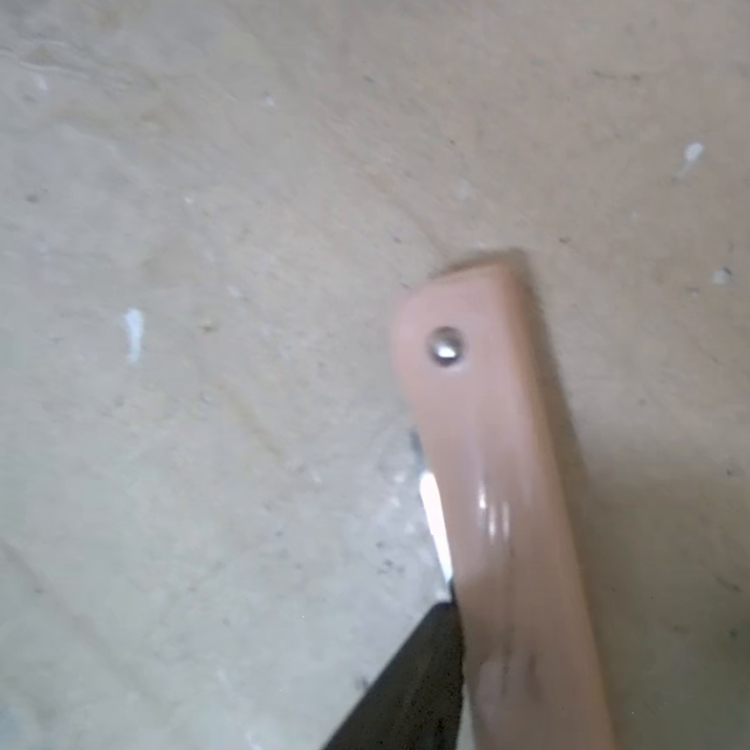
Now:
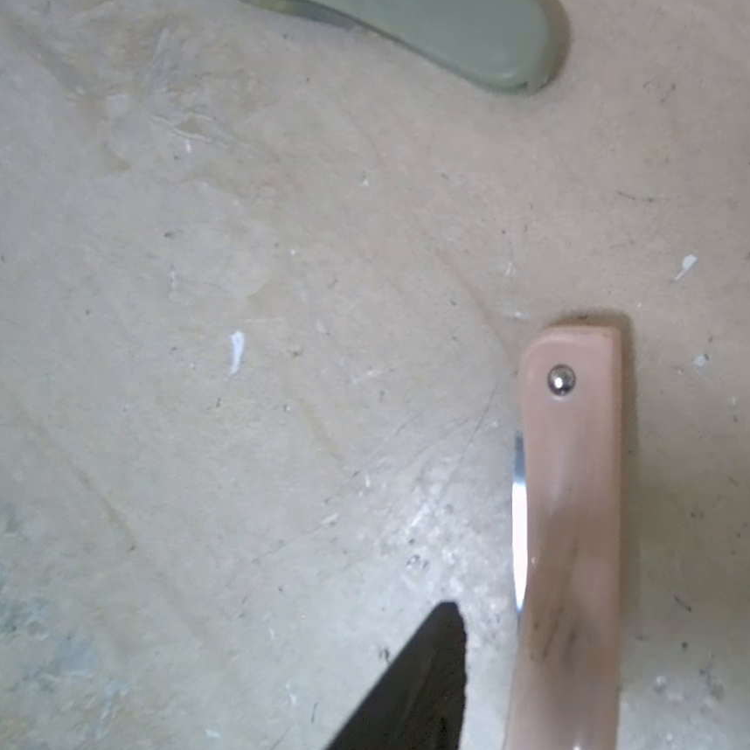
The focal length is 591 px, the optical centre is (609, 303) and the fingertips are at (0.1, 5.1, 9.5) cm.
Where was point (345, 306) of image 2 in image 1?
[263, 261]
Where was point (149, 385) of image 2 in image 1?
[31, 388]
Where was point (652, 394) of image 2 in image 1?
[663, 327]
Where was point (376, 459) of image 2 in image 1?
[324, 448]
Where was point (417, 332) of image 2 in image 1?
[357, 284]
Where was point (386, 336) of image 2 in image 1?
[319, 292]
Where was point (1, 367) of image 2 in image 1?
out of view
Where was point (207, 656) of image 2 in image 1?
[147, 711]
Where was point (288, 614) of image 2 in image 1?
[238, 651]
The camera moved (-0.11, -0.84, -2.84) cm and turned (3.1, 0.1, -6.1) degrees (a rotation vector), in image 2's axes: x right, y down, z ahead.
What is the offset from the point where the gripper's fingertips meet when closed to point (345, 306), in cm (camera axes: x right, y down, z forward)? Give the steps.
In image 1: (263, 261)
Lens distortion: small
With the camera's turn undone = (263, 261) rotated by (-3.1, -0.1, 6.1) degrees = (268, 257)
Shift in x = 268 - 345 = -77 px
Pixels from centre = 268 - 609 = -341 px
Depth = (focal length * move right - pixels from centre * move ahead) / shift = (591 * (-0.11) - (-341) * (-2.84)) / (-77) = (-65.01 - 968.44) / (-77) = -1033.45 / (-77) = 13.4 cm
Right of the camera = (x - centre x) * depth / focal length = (345 - 609) * 13.4 / 591 = -6.0 cm
Down from the camera = (y - centre y) * depth / focal length = (306 - 303) * 13.4 / 591 = 0.1 cm
Offset = (right, down, depth) - fingertips = (-6.0, 0.1, 13.4) - (0.1, 5.1, 9.5) = (-6.1, -5.0, 3.9) cm
Between the fingers? no
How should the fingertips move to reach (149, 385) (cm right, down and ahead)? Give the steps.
In image 1: (31, 388)
Lens distortion: small
With the camera's turn undone = (31, 388) rotated by (-3.1, -0.1, 6.1) degrees = (18, 358)
Shift in x = 18 - 149 = -131 px
Pixels from centre = 18 - 609 = -591 px
Depth = (focal length * move right - pixels from centre * move ahead) / shift = (591 * (-0.11) - (-591) * (-2.84)) / (-131) = (-65.01 - 1678.44) / (-131) = -1743.45 / (-131) = 13.3 cm
Right of the camera: about -10.4 cm
Down from the camera: about 1.7 cm
Offset = (right, down, depth) - fingertips = (-10.4, 1.7, 13.3) - (0.1, 5.1, 9.5) = (-10.5, -3.4, 3.8) cm
Between the fingers? no
